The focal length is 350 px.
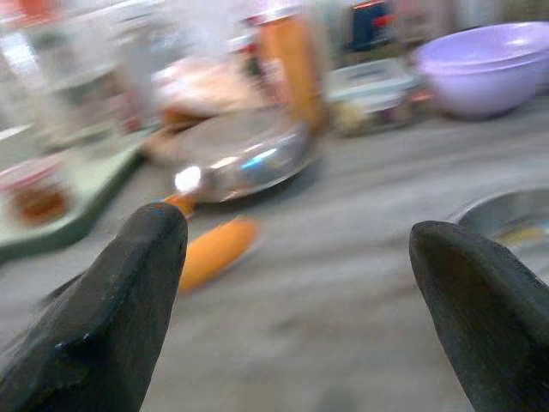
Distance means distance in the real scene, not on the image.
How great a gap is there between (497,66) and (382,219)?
213mm

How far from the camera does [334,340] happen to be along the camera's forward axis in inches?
7.92

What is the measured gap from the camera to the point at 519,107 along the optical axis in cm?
41.2

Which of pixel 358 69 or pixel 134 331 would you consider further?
pixel 358 69

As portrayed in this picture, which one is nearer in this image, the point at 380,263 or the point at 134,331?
the point at 134,331

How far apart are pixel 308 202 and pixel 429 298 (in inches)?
9.78

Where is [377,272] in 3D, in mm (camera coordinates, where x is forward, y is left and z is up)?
(238, -66, -46)

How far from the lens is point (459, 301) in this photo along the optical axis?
0.08 meters

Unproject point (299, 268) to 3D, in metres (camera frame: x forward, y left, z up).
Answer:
(0.261, -0.015, -0.047)

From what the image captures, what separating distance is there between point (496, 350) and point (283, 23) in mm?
421

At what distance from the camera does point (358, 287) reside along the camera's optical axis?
231mm

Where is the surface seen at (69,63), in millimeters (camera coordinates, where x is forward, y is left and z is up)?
(517, 318, 214)

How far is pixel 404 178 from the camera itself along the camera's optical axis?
33.7cm

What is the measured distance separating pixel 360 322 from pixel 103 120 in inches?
21.17

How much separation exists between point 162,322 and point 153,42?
0.71 metres

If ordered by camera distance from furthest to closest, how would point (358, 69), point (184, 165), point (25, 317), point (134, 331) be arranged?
1. point (358, 69)
2. point (184, 165)
3. point (25, 317)
4. point (134, 331)

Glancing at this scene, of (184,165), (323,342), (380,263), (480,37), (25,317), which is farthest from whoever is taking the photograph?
(480,37)

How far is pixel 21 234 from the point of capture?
383mm

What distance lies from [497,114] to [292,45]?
0.26 m

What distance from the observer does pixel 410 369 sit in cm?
17.6

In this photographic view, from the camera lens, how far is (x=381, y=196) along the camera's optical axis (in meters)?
0.32

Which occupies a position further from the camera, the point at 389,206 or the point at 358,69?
the point at 358,69

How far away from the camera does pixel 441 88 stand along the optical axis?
395 millimetres
